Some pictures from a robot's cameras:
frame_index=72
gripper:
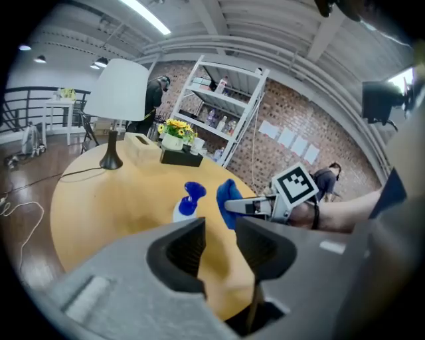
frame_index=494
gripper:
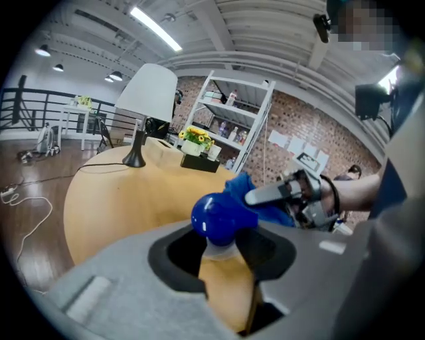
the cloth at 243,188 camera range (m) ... 0.17
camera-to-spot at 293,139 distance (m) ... 1.39
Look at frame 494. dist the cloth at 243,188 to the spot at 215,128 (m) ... 1.87
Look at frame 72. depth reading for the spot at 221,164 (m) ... 1.21
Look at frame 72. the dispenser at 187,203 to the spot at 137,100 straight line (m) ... 0.33
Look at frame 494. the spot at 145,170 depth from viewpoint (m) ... 0.34
